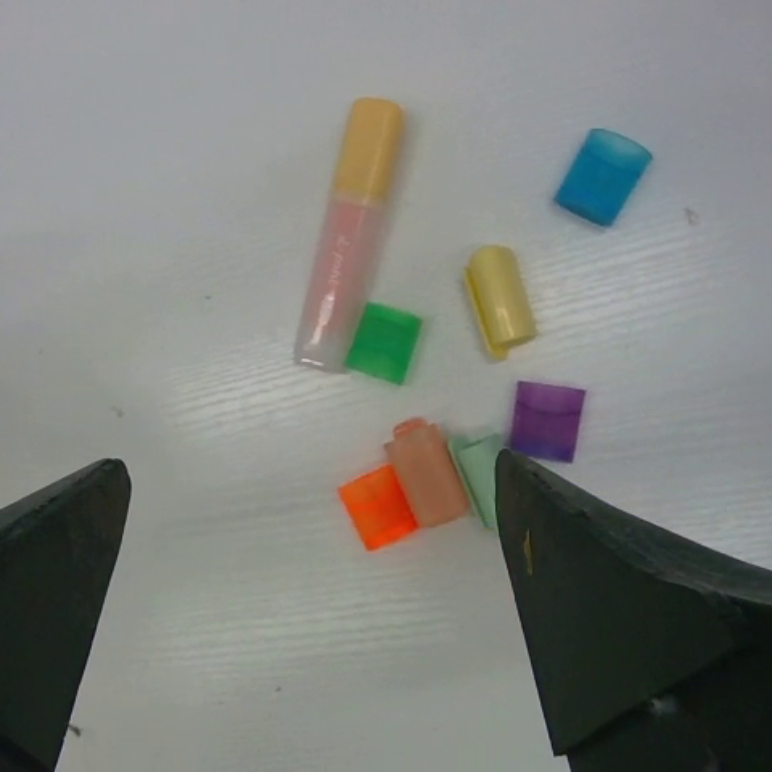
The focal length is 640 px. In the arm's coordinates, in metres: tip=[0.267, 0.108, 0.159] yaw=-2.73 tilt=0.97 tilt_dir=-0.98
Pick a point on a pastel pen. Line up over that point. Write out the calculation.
Pastel pen: pixel (336, 274)
Going straight down, the gripper lands at: (394, 456)
Gap right in the picture ≈ -0.022 m
Gap up in the picture ≈ 0.077 m
Picture right, in the arm's axes = (cos(yaw), sin(yaw)) = (cos(-2.73), sin(-2.73)) = (-0.916, -0.400)
Picture up, in the arm's axes = (-sin(yaw), cos(yaw)) = (0.400, -0.916)
Move = gap right * picture right + gap up * picture up = -0.022 * (-0.916, -0.400) + 0.077 * (0.400, -0.916) = (0.051, -0.062) m
New position = tip + move = (0.267, 0.108) + (0.051, -0.062) = (0.318, 0.046) m
Distance to move = sqrt(0.051^2 + (-0.062)^2) = 0.080 m
Lined up to begin with (within 0.02 m)? 0.080 >= 0.02, so no
